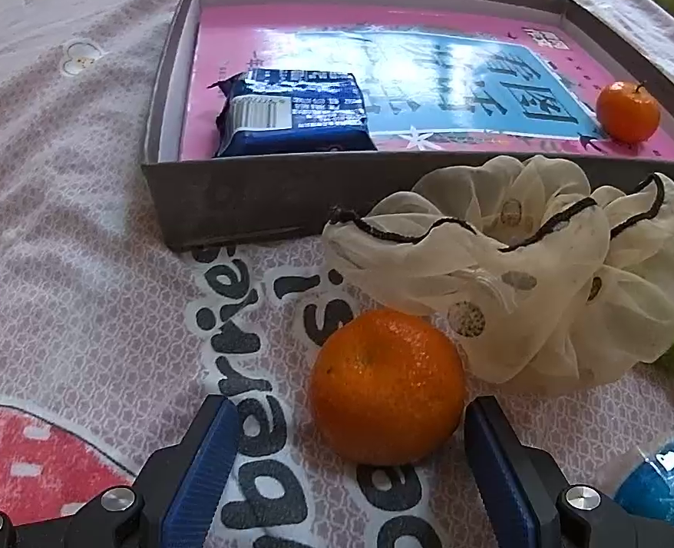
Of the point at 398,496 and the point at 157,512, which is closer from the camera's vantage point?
the point at 157,512

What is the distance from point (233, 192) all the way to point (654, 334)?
129mm

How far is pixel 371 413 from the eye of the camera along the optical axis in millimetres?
106

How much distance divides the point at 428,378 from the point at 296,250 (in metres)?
0.072

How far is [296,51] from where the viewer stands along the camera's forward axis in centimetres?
25.0

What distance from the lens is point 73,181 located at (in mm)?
171

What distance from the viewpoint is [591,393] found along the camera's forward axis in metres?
0.130

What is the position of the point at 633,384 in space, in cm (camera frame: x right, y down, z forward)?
(9.8, 3.7, 13.2)

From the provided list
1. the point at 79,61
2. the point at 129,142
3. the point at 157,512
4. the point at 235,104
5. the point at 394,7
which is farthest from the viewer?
the point at 394,7

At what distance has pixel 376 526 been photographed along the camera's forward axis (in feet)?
0.351

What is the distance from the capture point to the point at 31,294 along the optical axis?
5.41 inches

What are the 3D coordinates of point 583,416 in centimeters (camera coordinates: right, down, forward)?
(7.5, 4.3, 12.6)

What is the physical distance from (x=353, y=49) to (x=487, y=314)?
21.2 cm

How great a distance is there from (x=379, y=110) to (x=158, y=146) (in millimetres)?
110

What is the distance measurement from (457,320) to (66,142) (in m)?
0.186

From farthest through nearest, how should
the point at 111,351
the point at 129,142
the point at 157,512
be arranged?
the point at 129,142 → the point at 111,351 → the point at 157,512

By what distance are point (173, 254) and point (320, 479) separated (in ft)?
0.292

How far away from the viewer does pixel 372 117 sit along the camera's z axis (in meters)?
0.214

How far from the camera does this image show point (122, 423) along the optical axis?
116mm

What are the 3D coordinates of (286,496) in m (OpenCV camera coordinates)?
(-0.013, 0.056, 0.110)

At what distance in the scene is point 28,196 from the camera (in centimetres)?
16.4

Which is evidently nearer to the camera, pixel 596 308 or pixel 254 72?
pixel 596 308

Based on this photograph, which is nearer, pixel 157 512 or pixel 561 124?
pixel 157 512
